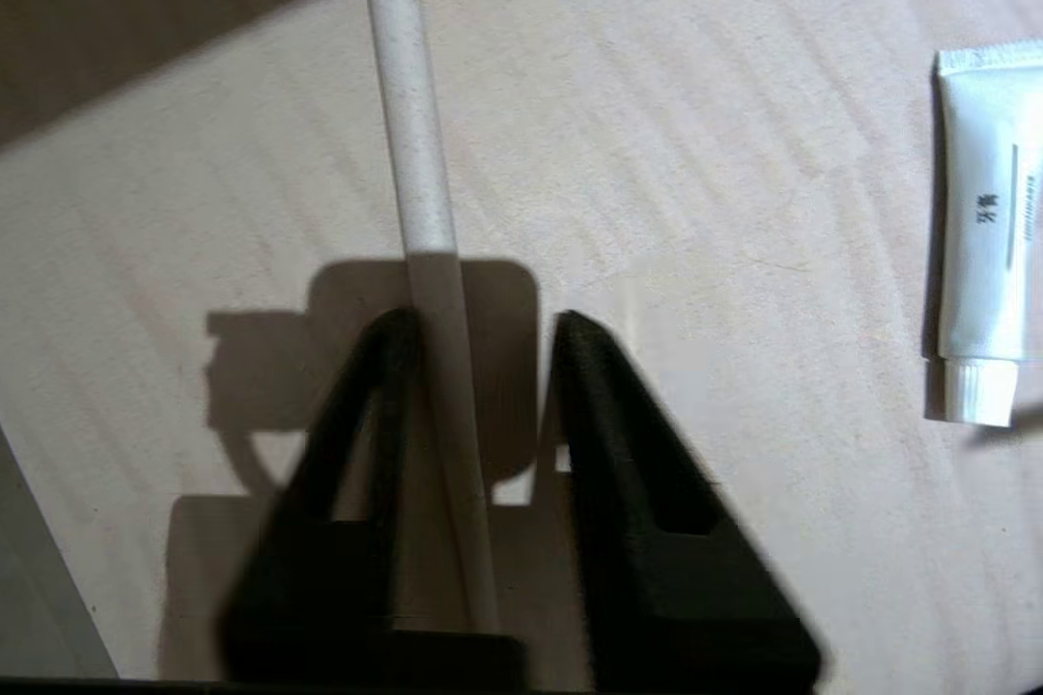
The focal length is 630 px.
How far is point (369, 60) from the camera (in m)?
0.135
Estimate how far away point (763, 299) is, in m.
0.136
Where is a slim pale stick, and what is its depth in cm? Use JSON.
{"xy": [414, 145], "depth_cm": 13.6}
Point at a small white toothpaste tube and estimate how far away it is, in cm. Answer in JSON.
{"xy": [984, 212], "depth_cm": 12.7}
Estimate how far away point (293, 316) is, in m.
0.143
